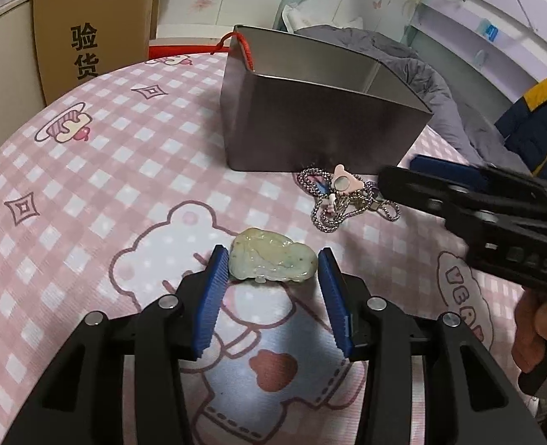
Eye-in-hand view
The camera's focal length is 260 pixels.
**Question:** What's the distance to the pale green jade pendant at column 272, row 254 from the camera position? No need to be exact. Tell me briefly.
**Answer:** That's 13 cm.

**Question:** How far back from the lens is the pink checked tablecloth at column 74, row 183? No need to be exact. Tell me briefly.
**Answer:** It's about 12 cm away.

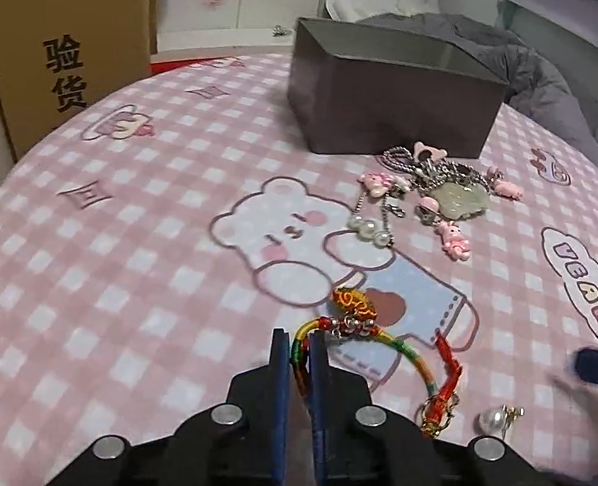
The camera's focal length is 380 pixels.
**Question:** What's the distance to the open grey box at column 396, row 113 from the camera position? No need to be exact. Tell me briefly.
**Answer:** That's 23 cm.

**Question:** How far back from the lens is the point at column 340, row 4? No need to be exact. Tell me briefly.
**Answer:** It's about 145 cm away.

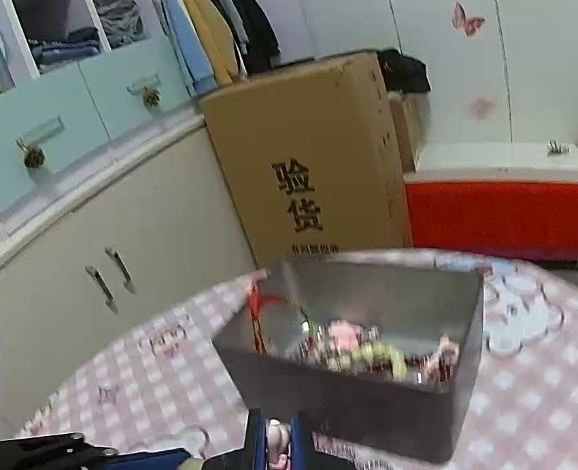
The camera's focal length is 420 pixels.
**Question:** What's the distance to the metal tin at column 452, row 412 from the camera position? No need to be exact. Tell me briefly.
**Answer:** That's 18 cm.

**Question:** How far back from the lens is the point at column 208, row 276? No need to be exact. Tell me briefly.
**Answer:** It's about 118 cm away.

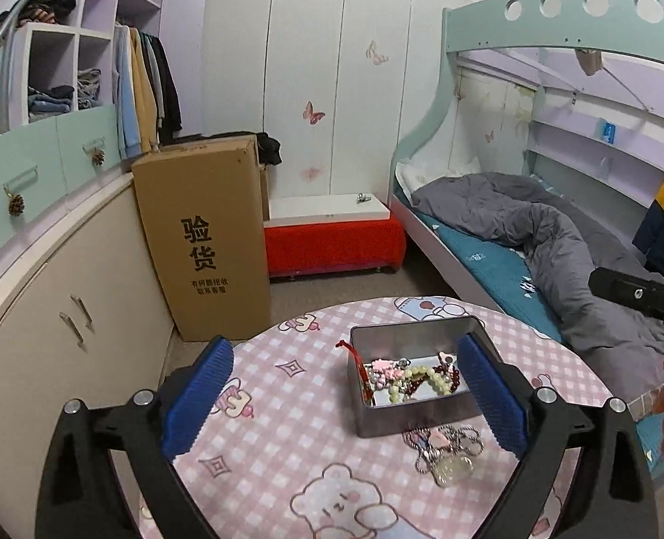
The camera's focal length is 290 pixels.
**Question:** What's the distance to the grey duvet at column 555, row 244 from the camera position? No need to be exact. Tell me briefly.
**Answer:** That's 83 cm.

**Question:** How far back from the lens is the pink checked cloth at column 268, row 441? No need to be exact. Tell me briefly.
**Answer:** It's about 24 cm away.

